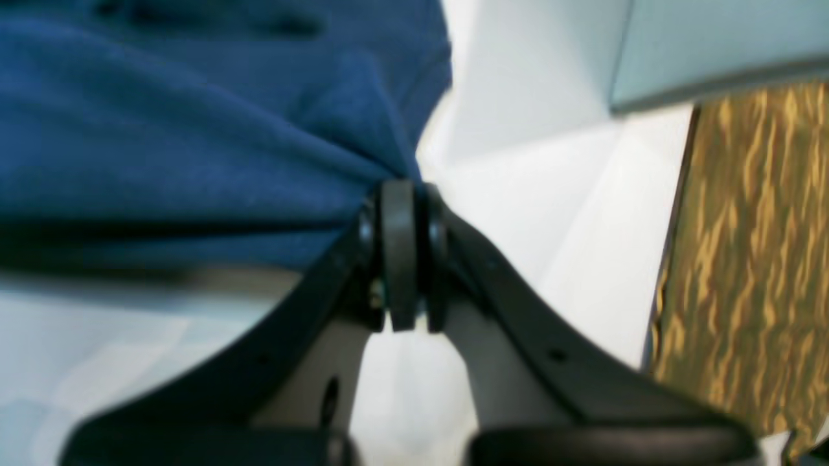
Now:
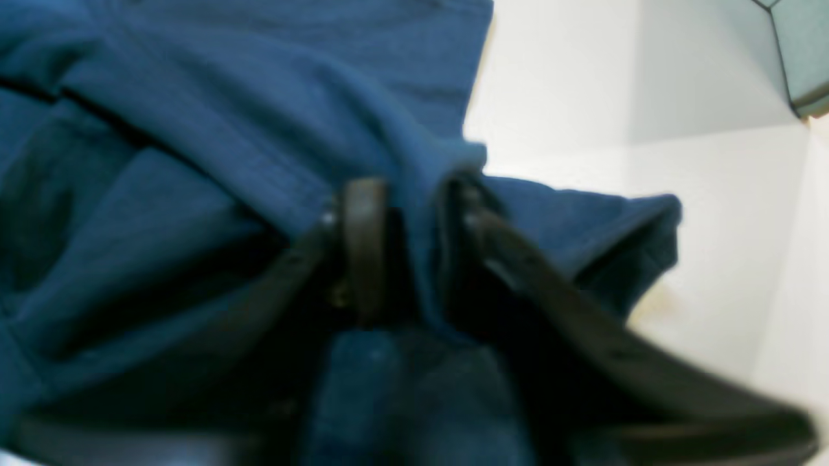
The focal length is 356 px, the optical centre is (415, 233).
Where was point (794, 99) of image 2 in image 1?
[615, 103]
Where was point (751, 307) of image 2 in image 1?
hidden
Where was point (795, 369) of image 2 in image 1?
hidden
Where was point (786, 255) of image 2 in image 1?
[563, 249]
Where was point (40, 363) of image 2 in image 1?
out of view
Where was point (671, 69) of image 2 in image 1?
[506, 79]
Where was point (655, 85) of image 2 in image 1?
[486, 100]
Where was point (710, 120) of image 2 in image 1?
[530, 133]
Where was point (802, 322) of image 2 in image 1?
[560, 299]
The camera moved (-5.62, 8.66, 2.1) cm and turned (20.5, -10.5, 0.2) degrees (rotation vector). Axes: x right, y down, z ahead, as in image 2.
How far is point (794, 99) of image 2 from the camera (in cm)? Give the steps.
Same point in image 1: (615, 103)
Lens distortion: too large to triangulate
Depth: about 23.7 cm
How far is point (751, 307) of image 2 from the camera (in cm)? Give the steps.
Same point in image 1: hidden, so can't triangulate
Depth: about 18.3 cm
